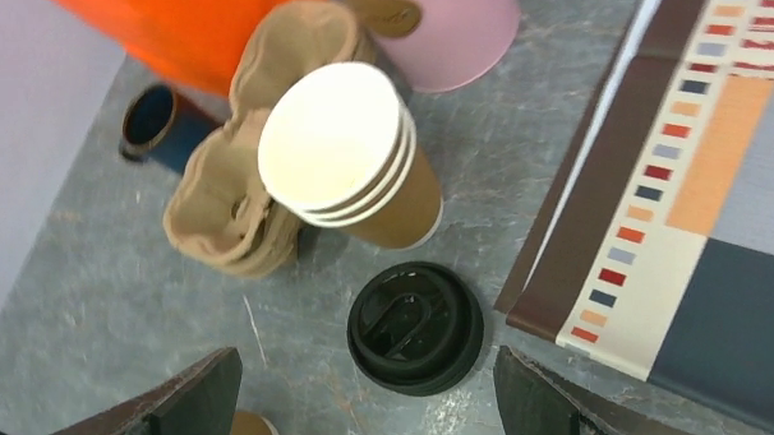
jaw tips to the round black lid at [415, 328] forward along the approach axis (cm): 10.4
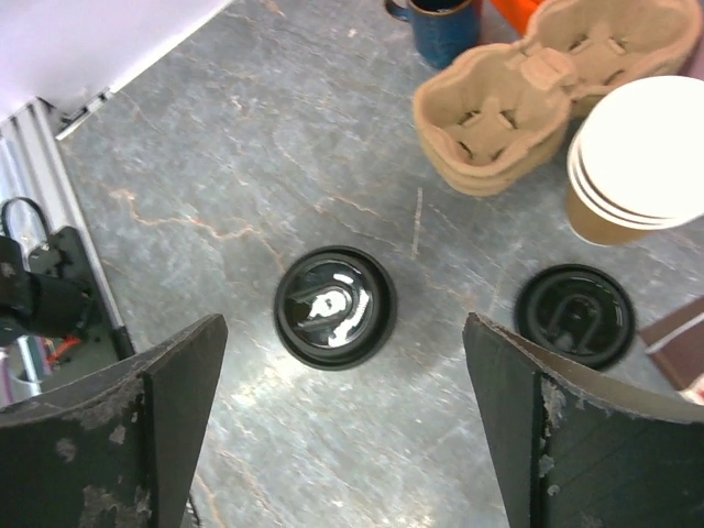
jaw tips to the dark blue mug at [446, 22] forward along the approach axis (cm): 30.6
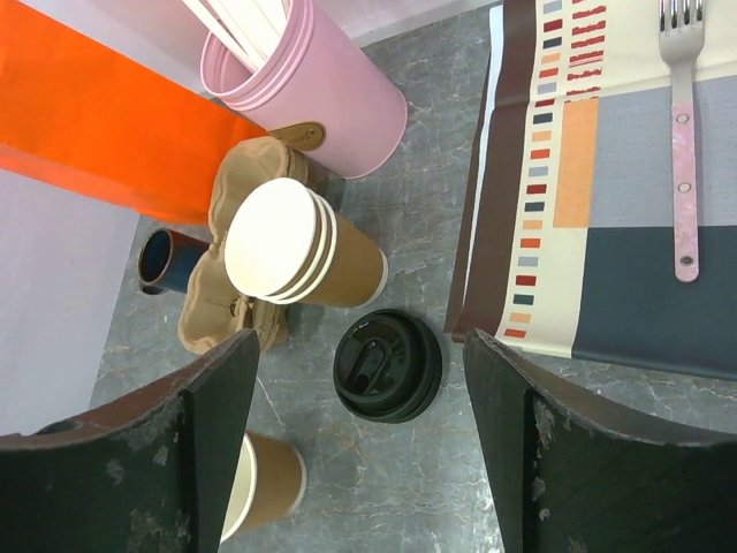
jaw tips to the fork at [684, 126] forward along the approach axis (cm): 17.3
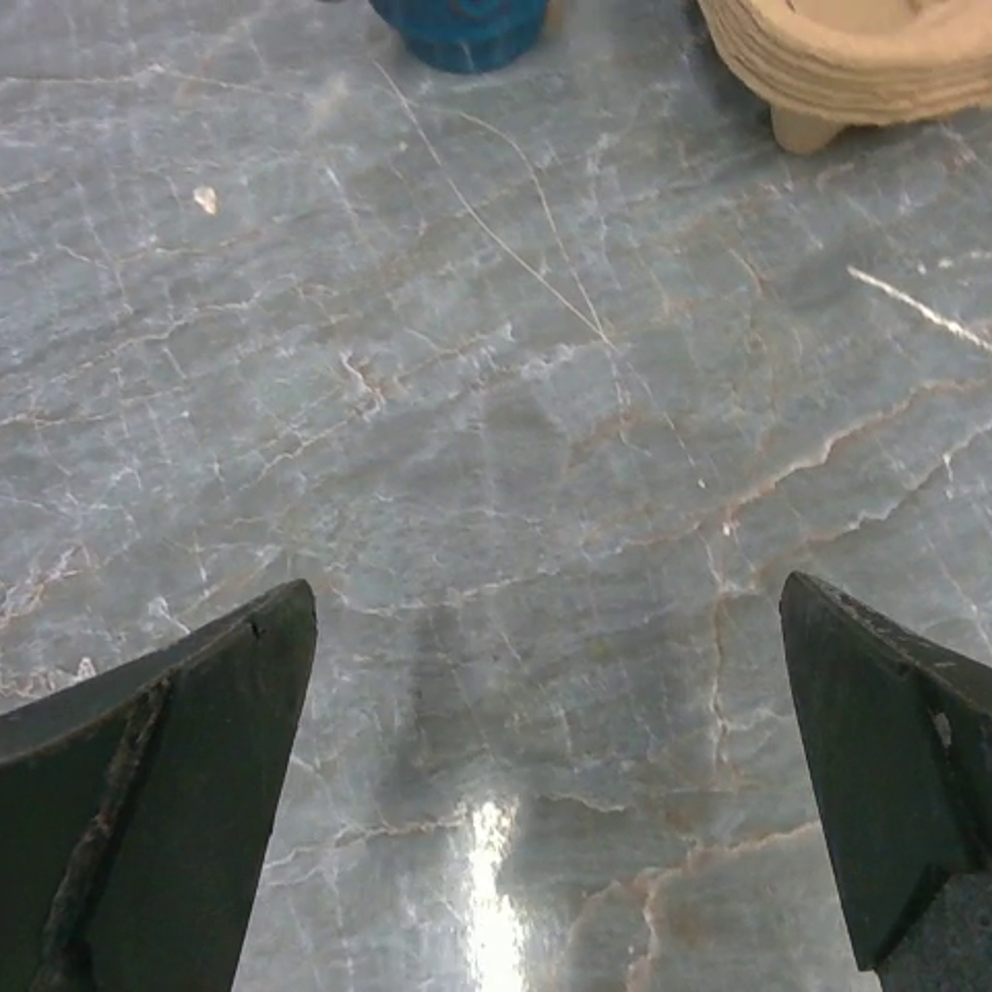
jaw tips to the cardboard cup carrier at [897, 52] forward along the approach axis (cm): 11.6
